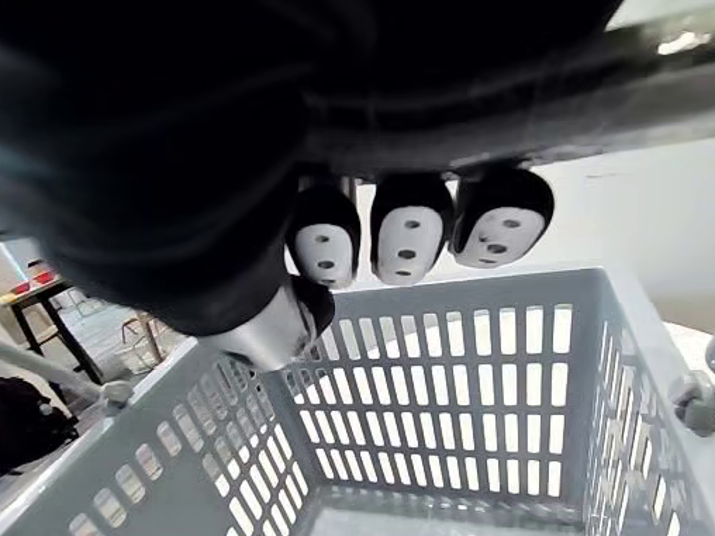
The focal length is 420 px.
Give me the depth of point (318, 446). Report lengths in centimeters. 34.5 cm
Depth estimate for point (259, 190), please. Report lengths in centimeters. 6.3 cm
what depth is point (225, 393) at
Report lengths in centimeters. 27.8 cm
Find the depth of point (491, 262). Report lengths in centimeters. 10.3 cm
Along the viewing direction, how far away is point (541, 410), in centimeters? 27.3 cm
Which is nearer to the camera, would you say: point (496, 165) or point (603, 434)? Point (496, 165)
